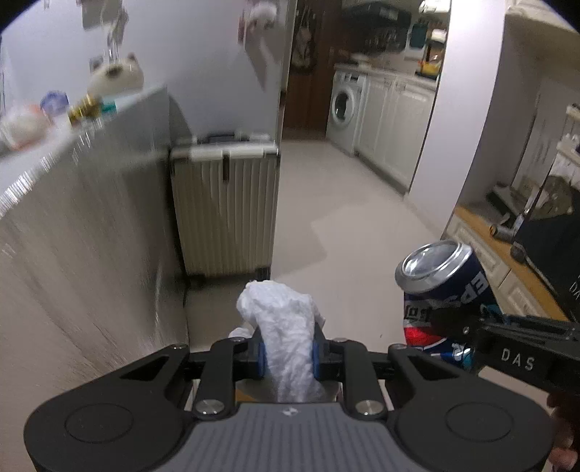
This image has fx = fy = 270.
which is nearer, the beige ribbed suitcase at pixel <226, 203> or the crumpled white tissue at pixel <284, 323>

The crumpled white tissue.

Quick one: the spot at <344, 289> or the washing machine at pixel <342, 109>, which is farther out from the camera?

The washing machine at pixel <342, 109>.

How far into the scene is the white table at pixel <83, 203>, counting from the camera?

20.8 cm.

Of the spot at <112, 158> and the spot at <513, 288>, which sits deeper in the scene?

The spot at <513, 288>.

Quick one: depth of the spot at <199, 317>?

94.1 cm.

How far is the spot at <269, 271> from where the picture was taken?

109.1 cm.

Say the depth of the spot at <446, 349>.

16.2 cm.

